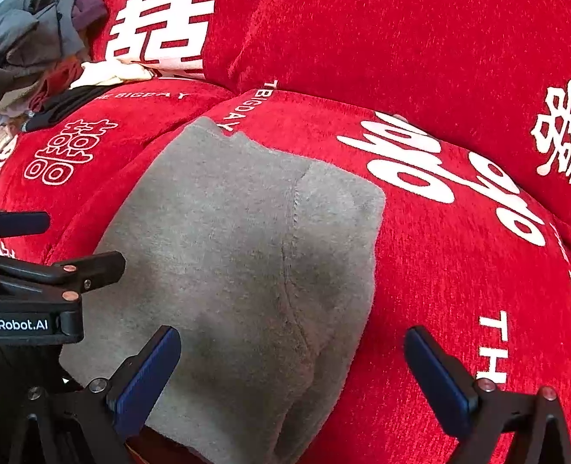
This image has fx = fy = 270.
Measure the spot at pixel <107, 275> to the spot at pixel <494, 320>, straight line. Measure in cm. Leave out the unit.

30.6

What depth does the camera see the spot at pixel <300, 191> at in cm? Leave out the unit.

20.9

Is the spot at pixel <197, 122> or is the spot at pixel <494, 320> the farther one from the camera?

spot at pixel <197, 122>

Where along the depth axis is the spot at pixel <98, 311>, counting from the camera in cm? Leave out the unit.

15.0

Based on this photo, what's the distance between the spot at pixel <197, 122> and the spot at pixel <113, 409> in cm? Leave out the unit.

28.6

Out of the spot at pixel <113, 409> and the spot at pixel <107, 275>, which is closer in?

spot at pixel <113, 409>

